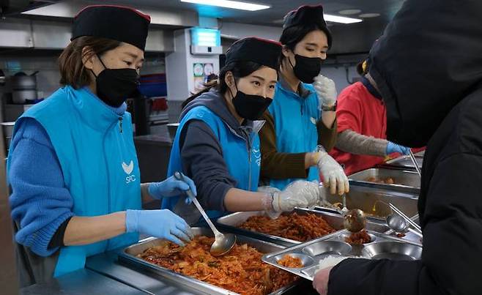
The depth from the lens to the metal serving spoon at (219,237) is 1.90 meters.
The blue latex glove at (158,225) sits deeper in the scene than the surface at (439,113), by 0.47 meters.
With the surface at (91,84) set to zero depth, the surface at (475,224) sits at -0.65 meters.
